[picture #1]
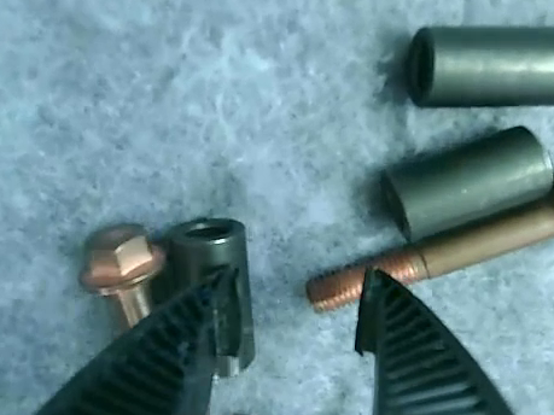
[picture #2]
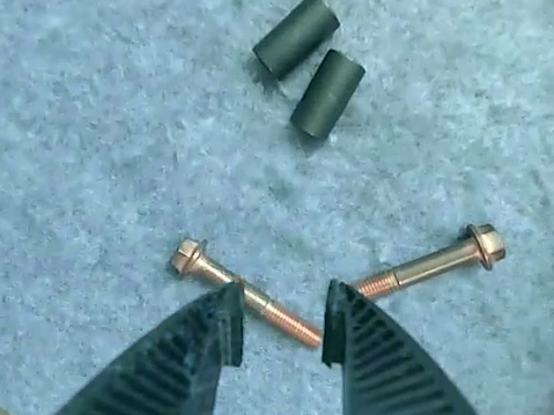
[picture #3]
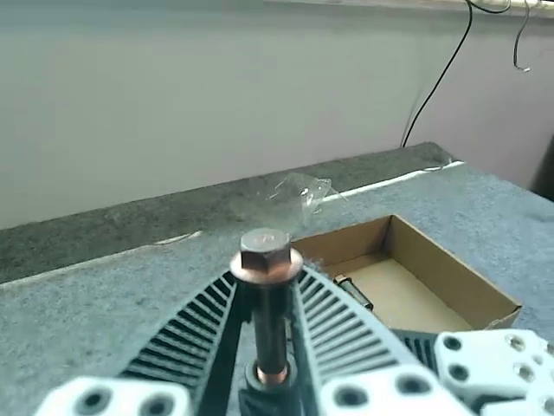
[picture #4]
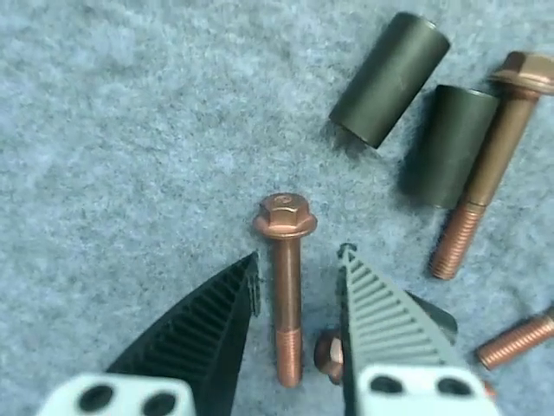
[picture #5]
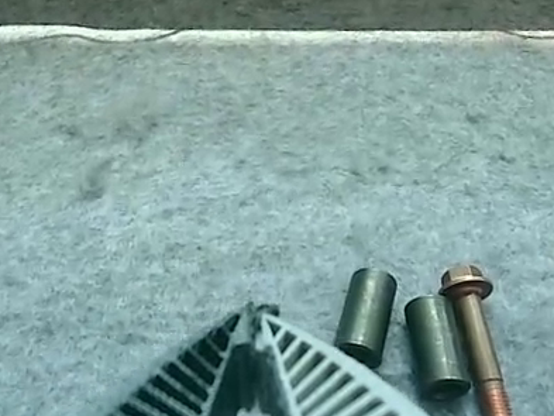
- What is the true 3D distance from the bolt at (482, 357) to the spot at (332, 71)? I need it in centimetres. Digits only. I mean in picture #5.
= 18.6
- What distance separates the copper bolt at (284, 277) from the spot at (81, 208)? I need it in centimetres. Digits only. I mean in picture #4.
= 7.1
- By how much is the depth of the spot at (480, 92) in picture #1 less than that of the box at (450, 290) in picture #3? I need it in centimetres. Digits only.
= 25.6
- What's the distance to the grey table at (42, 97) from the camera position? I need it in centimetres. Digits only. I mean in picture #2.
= 23.4
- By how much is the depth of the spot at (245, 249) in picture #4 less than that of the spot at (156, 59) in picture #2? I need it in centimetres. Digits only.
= 9.3
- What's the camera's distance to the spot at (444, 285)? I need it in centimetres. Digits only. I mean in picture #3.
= 37.8
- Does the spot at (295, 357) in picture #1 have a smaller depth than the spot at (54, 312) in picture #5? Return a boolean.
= true
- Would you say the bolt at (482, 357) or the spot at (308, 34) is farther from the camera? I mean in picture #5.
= spot at (308, 34)
